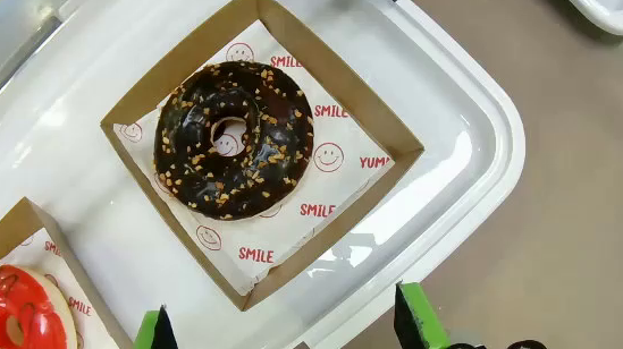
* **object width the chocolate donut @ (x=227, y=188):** 8.8 cm
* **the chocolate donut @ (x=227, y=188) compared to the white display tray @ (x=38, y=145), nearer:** the chocolate donut
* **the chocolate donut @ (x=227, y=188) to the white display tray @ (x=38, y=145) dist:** 16.8 cm
